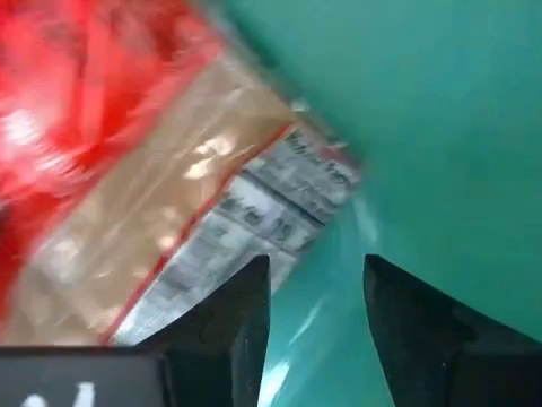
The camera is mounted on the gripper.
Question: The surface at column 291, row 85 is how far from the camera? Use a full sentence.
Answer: Measured from the camera, the surface at column 291, row 85 is 10.9 centimetres away.

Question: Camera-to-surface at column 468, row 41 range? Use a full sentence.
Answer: The range from the camera to the surface at column 468, row 41 is 11.5 centimetres.

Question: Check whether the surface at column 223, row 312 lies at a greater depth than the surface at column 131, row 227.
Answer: No.

